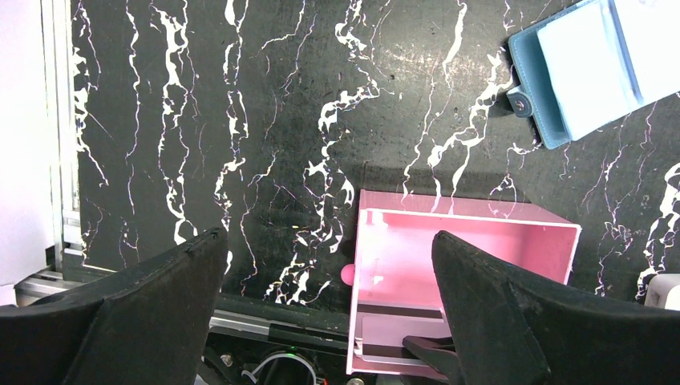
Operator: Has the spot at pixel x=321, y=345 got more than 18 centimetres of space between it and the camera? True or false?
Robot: true
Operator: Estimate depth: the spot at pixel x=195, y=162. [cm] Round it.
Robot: about 34 centimetres
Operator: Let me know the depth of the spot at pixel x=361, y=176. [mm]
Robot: about 333 millimetres
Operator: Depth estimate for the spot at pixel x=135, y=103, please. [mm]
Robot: about 331 millimetres
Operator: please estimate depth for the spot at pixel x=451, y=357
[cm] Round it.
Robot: about 24 centimetres
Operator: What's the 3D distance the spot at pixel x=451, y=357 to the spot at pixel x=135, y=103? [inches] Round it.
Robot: about 14 inches
